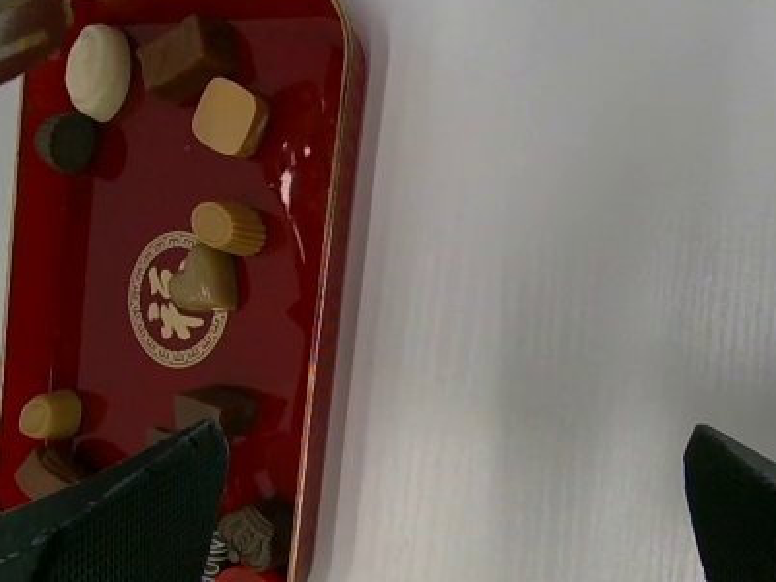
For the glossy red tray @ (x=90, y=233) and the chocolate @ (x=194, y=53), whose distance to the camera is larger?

the glossy red tray

